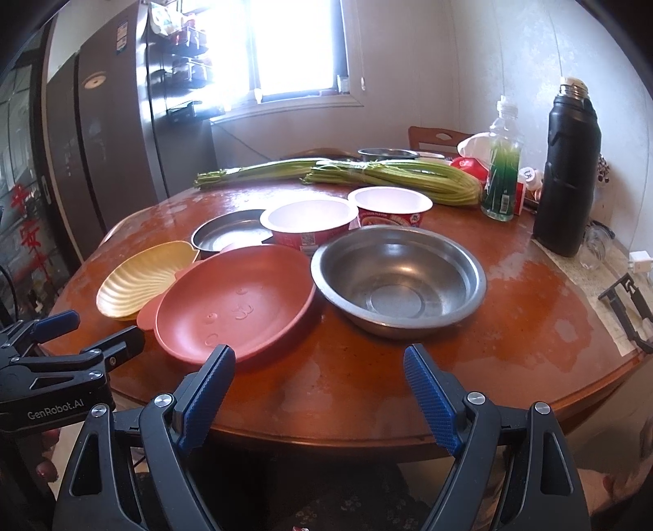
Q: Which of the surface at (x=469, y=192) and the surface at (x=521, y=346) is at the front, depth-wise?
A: The surface at (x=521, y=346)
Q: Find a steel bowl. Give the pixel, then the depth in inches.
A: (x=398, y=280), 9.6 in
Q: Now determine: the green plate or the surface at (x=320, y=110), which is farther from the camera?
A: I can't answer that: there isn't a green plate in the photo.
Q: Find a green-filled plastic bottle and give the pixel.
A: (x=500, y=176)
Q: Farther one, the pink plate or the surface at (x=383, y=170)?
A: The surface at (x=383, y=170)
